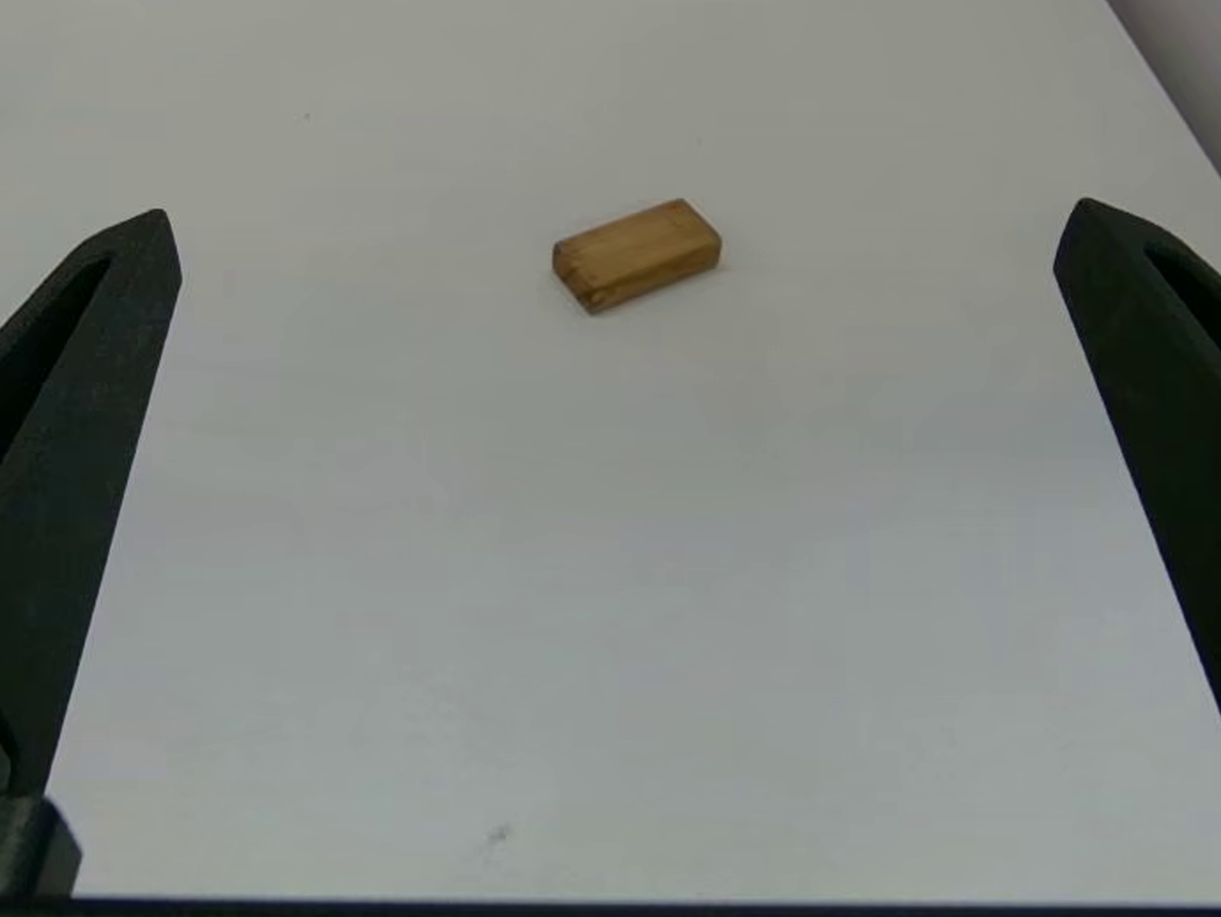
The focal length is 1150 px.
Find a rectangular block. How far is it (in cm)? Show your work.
Position in the image: (636, 254)
Opposite edges: (564, 282), (711, 224)
Apparent size = sqrt((711 - 564)^2 + (282 - 224)^2) = 158 px
Actual size: about 6.4 cm
Distance = focal length * actual size / apparent size = 1150 * 6.4 / 158 = 46.6 cm
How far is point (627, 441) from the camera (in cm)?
39.1
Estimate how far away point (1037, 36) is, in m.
0.585
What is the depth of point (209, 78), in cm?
56.6
